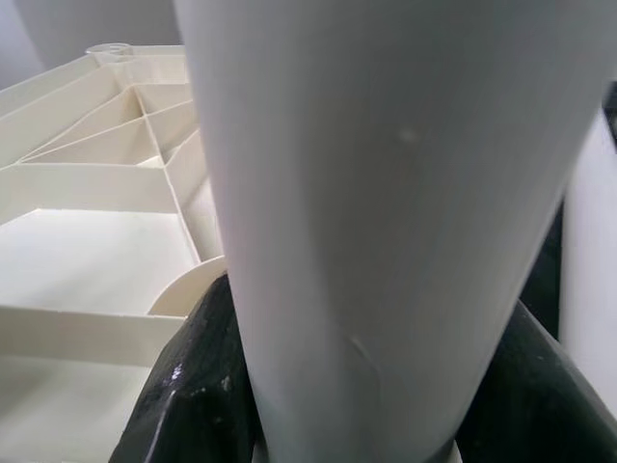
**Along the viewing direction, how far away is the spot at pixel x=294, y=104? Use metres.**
around 0.044 m

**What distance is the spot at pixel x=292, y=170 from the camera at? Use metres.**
around 0.048 m

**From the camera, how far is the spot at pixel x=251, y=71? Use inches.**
around 1.8 in

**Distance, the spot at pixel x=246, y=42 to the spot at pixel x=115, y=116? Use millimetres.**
around 326 mm

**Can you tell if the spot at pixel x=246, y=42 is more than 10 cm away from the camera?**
nope

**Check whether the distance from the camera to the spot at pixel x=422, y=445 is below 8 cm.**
yep

